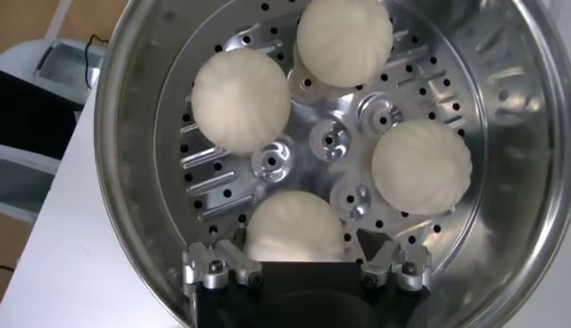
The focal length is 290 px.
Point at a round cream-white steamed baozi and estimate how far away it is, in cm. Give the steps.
Pixel: (421, 168)
Edges: (422, 120), (422, 214)
Size in pixels = 214 − 120 = 94 px
Real size ≈ 7.1 cm
Depth = focal length × real size / size in pixels = 290 × 7.1 / 94 = 21.9 cm
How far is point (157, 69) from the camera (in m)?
0.212
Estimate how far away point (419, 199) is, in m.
0.213
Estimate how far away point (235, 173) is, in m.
0.238
